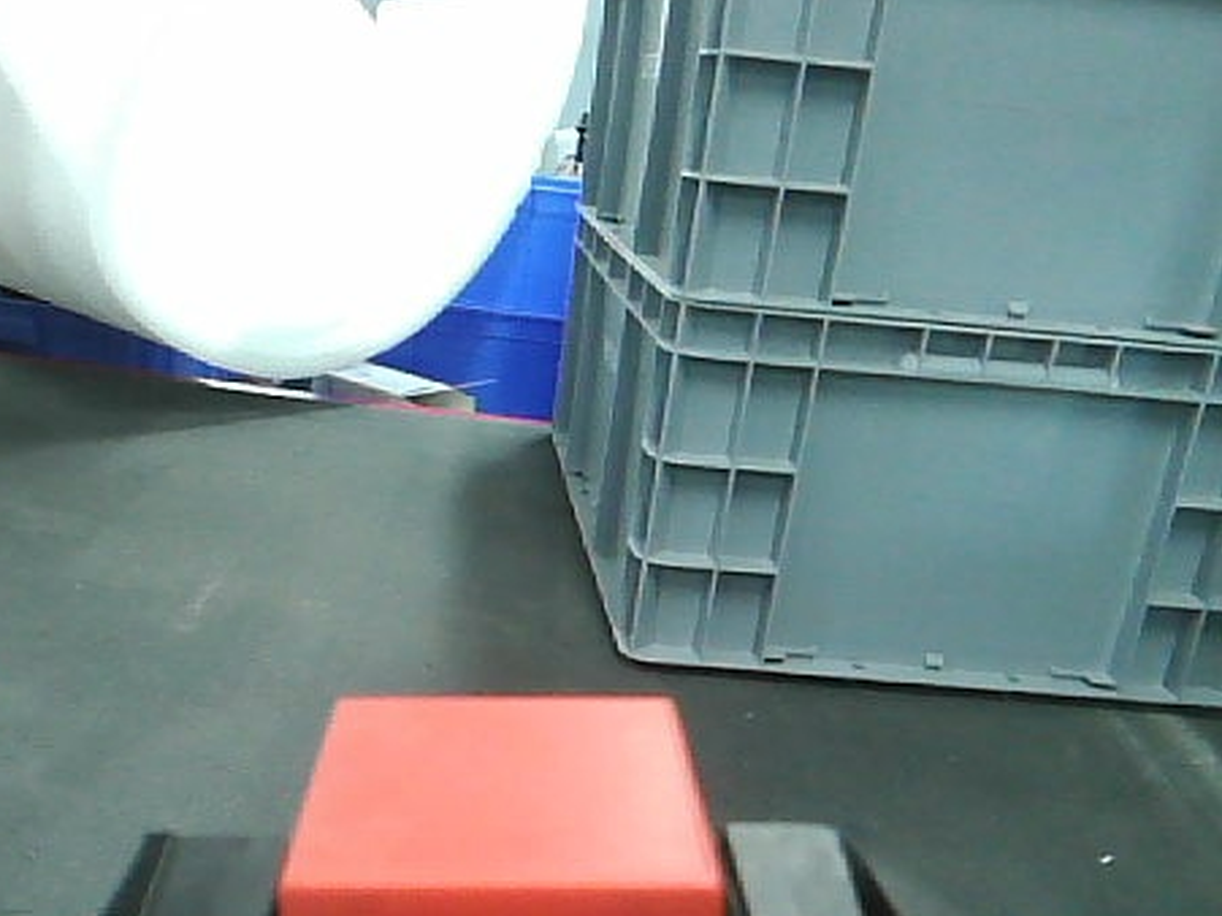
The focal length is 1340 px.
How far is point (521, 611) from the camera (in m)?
0.91
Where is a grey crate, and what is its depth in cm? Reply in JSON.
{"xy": [827, 491], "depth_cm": 80.4}
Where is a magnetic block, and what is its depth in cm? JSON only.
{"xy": [502, 882], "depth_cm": 9.3}
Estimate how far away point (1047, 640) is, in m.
0.84
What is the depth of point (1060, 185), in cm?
74.2
